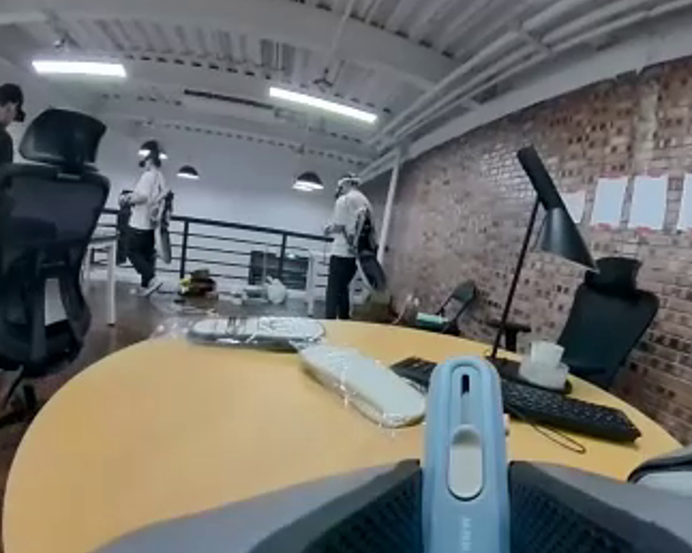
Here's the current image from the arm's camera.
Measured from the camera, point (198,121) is 5.104 m away.
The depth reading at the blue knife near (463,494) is 0.085 m.
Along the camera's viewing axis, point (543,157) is 2.028 m out.
